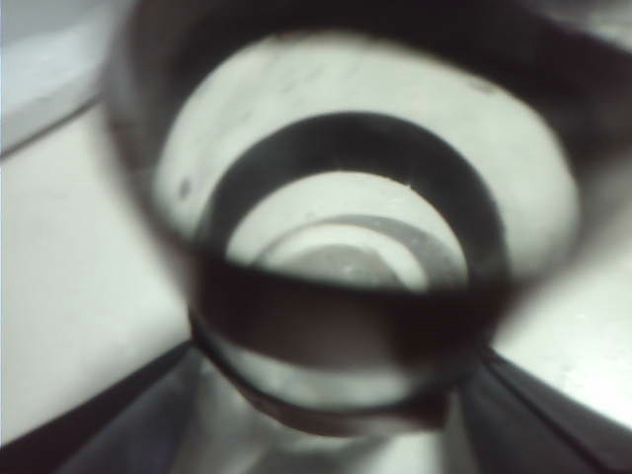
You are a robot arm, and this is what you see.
Say whether the surface at (527, 342) is located less than 70 mm from the camera that shot this. Return a boolean.
False
Order the surface at (121, 187) and the surface at (604, 342) by distance to the camera: which is closest?
Closer: the surface at (604, 342)
please estimate depth for the surface at (92, 237)
Use mm. Roughly is fine.
The camera is 177 mm from the surface at (92, 237).
please estimate depth for the surface at (45, 212)
Use mm. Roughly is fine.
Maybe 188 mm.
How much distance lies between the surface at (72, 176) and the surface at (604, 342), point to point (mm)? Roughly is fine.
214 mm or so.
How far is the surface at (72, 176) from where the picture was taken (mm)? Roughly is fine.
200 mm or so.
